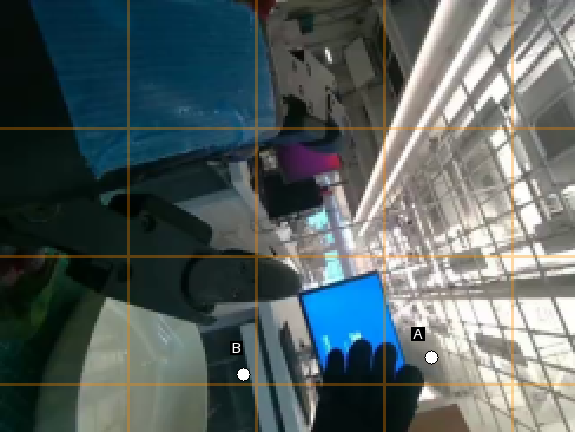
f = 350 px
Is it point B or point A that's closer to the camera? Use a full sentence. Checking point B against point A, the one with less depth is point B.
